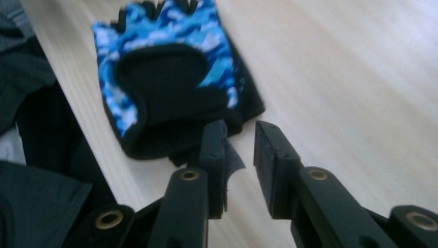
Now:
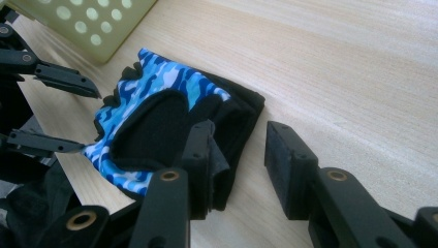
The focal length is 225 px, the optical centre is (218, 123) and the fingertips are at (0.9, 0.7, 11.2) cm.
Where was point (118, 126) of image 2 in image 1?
[139, 42]
